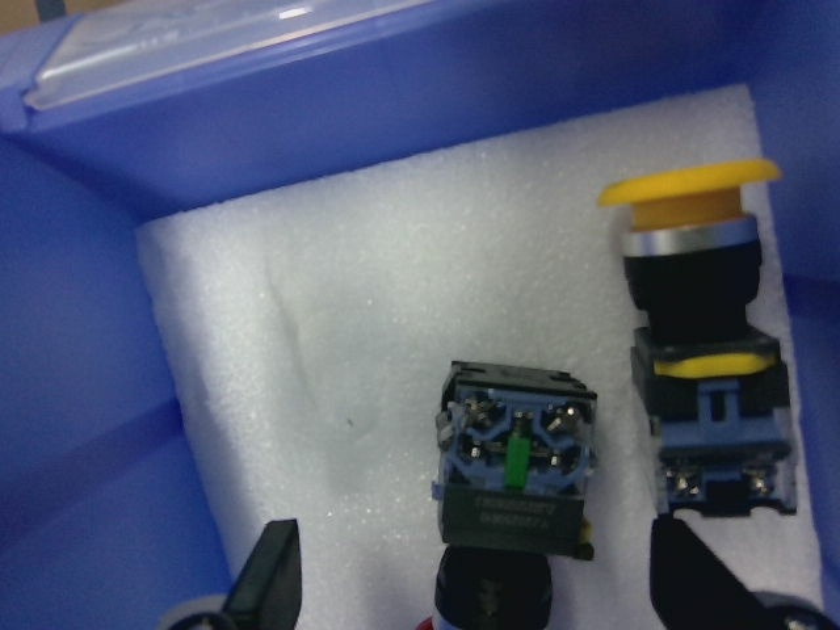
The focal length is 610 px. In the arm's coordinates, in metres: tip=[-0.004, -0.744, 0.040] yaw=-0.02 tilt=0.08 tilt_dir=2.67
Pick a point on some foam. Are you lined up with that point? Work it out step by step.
Foam: pixel (319, 302)
Where the gripper would land: (470, 535)
Offset right in the image ≈ -0.042 m
Offset up in the image ≈ 0.061 m
Image right, in the arm's axes = (cos(yaw), sin(yaw)) = (cos(-0.02), sin(-0.02)) = (1.000, -0.020)
Image up, in the arm's axes = (-sin(yaw), cos(yaw)) = (0.020, 1.000)
Move = offset right × image right + offset up × image up = -0.042 × (1.000, -0.020) + 0.061 × (0.020, 1.000) = (-0.041, 0.062) m
Goal = tip + move = (-0.004, -0.744) + (-0.041, 0.062) = (-0.045, -0.682) m
Distance to move = √((-0.041)² + 0.062²) = 0.074 m
Lined up (within 0.02 m)? 0.074 ≥ 0.02, so no
